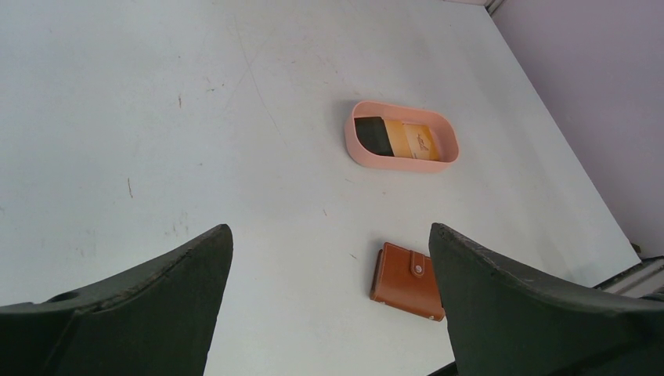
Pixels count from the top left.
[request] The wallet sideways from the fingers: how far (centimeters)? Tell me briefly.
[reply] 9.3 cm right to line up with the wallet.
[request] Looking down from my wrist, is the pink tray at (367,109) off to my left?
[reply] No
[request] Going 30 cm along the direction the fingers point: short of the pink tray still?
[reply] Yes
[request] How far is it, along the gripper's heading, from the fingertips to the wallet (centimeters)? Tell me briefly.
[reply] 9.6 cm forward.
